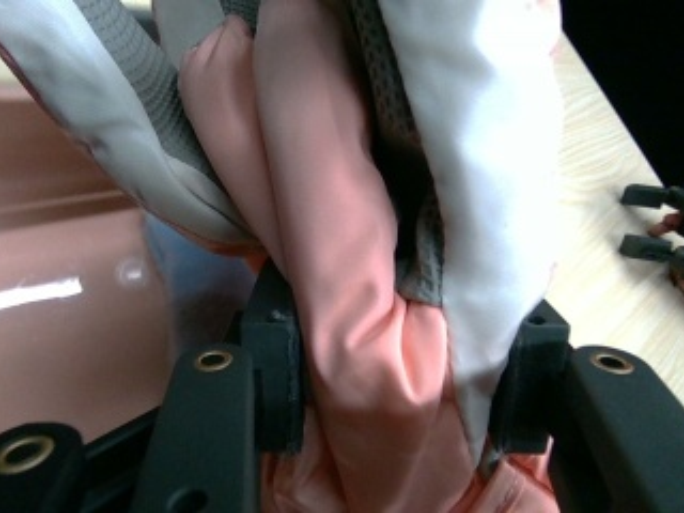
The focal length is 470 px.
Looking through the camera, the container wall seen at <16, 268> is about 180 mm away.
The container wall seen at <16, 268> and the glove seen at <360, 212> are 171 mm apart.
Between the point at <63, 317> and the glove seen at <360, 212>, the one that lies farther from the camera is the point at <63, 317>.
